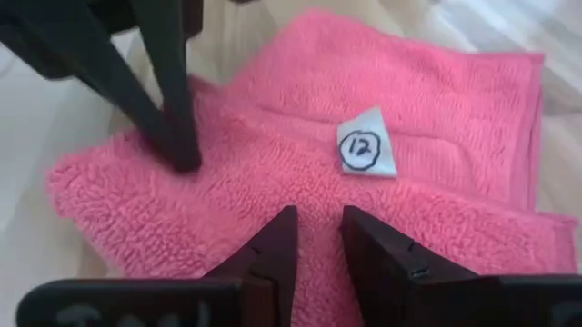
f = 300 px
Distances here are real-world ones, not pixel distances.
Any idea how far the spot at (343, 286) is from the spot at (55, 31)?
12.5 centimetres.
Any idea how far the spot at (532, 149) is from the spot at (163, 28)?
16.8 centimetres.
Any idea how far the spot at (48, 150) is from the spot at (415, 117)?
17.6 centimetres.
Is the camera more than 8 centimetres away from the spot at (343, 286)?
Yep.
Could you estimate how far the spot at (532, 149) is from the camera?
13.8 centimetres.
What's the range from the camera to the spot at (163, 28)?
10.2 centimetres.
